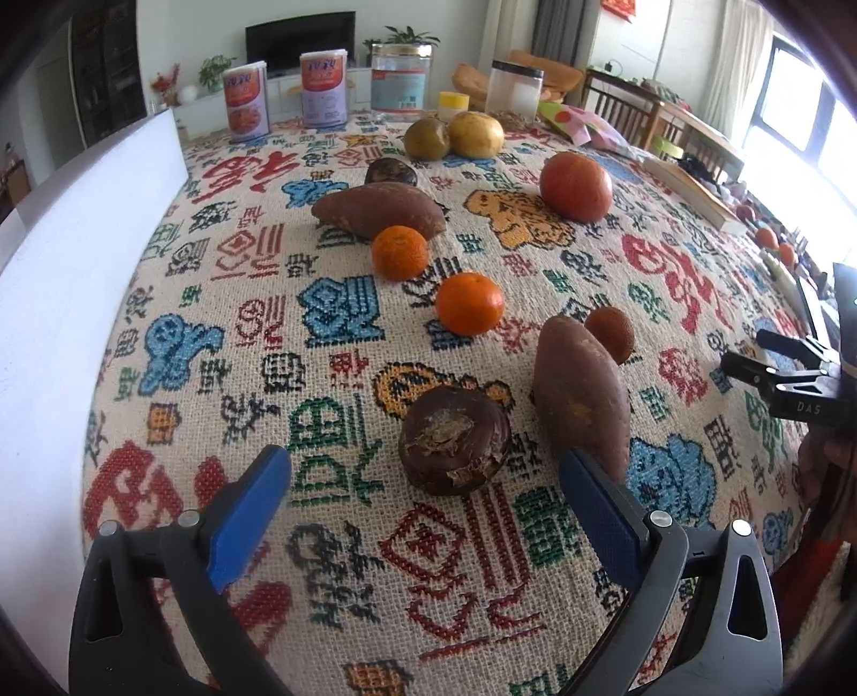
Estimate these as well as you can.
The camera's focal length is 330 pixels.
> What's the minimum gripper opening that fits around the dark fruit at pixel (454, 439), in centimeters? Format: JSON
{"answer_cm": 3.7}
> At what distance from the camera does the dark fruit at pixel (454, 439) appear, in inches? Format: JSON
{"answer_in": 4.2}
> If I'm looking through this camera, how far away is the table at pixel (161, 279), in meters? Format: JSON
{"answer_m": 0.175}
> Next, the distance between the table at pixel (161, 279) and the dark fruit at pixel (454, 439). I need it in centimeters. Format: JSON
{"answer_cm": 22.3}
